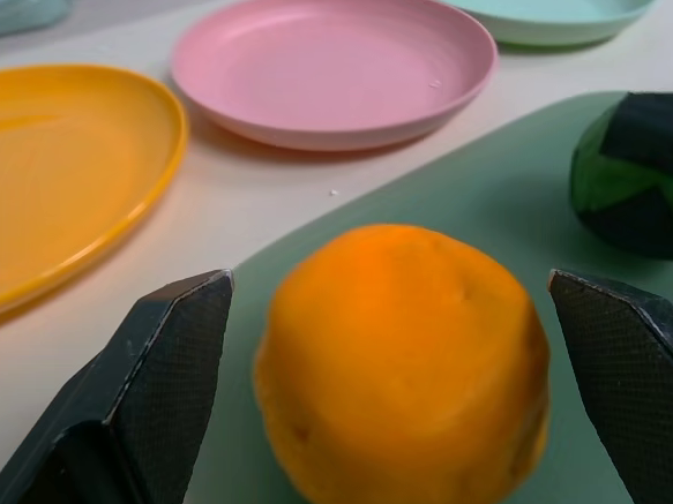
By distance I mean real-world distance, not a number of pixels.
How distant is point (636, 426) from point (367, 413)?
1.70 inches

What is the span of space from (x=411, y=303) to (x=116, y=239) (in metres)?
0.142

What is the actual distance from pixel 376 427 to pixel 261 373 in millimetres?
34

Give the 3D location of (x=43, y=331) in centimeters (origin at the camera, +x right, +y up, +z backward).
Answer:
(-11.1, -3.0, -17.5)

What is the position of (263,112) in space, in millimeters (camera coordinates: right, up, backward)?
(-42, 81, -264)

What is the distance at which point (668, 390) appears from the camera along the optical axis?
6.3cm

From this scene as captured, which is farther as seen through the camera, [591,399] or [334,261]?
[334,261]

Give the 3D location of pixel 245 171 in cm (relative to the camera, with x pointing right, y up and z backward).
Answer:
(-4.7, 4.2, -23.6)

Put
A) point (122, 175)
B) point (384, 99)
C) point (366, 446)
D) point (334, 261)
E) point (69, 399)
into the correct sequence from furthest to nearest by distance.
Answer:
point (384, 99), point (122, 175), point (334, 261), point (366, 446), point (69, 399)

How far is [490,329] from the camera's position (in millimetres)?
90

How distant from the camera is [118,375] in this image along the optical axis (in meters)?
0.061

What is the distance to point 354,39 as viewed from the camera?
327mm

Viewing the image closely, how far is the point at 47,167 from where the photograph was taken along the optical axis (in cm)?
24.1

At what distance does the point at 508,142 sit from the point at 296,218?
0.122 metres

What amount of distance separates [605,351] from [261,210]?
0.538ft

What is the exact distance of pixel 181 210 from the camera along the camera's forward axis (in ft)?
0.714

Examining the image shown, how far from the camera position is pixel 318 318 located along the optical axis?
0.094m

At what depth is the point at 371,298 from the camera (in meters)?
0.096

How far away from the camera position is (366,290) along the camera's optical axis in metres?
0.097

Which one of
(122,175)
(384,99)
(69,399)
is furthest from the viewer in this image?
(384,99)

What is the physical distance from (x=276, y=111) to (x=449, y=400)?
0.222 meters

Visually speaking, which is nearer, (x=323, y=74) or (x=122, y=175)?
(x=122, y=175)

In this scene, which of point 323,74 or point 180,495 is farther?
point 323,74
